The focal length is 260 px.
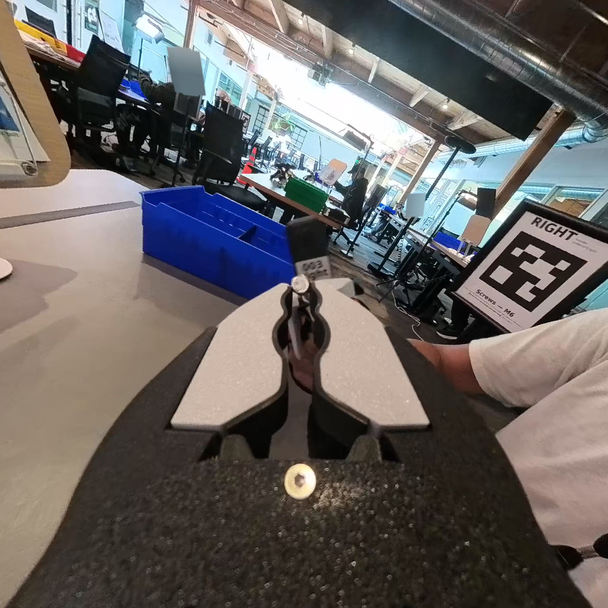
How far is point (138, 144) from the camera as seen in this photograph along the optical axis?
3.066 m

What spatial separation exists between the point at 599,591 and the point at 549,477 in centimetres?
9.7

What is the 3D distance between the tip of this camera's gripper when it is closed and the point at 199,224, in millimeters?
321

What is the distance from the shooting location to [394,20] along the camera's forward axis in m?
3.003

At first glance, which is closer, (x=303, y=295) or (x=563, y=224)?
(x=303, y=295)

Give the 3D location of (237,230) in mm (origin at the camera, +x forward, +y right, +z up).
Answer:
(598, -157, 172)

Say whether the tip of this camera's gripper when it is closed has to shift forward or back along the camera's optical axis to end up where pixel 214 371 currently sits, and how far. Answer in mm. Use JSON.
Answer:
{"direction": "back", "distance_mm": 67}

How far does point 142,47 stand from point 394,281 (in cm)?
531.8

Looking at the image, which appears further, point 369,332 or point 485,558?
point 369,332

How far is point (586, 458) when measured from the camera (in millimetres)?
300

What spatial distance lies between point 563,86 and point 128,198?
14.495 ft

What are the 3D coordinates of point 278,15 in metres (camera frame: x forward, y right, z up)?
(4.668, -0.467, 5.282)

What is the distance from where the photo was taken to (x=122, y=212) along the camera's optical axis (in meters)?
0.535

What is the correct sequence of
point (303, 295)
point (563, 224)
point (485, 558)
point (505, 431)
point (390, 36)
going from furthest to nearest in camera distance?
point (390, 36) → point (563, 224) → point (505, 431) → point (303, 295) → point (485, 558)

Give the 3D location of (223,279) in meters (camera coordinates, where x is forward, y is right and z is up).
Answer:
(0.451, -0.143, 0.043)

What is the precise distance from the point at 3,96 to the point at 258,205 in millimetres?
2312

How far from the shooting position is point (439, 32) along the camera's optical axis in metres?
2.992

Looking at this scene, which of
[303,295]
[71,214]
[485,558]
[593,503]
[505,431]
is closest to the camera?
[485,558]

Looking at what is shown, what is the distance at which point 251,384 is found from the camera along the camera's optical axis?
0.239 ft

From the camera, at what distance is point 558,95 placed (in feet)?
9.344

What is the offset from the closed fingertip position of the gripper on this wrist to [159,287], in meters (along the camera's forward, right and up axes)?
(0.248, -0.220, 0.016)

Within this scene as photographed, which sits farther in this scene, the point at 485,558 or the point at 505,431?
the point at 505,431

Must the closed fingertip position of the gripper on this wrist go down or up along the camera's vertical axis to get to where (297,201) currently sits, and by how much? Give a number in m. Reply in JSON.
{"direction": "up", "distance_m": 0.689}

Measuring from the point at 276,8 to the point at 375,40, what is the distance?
2.741 meters

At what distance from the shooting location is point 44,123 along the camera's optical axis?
273 mm

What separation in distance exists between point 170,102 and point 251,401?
366.8 cm

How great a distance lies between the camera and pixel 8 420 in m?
0.191
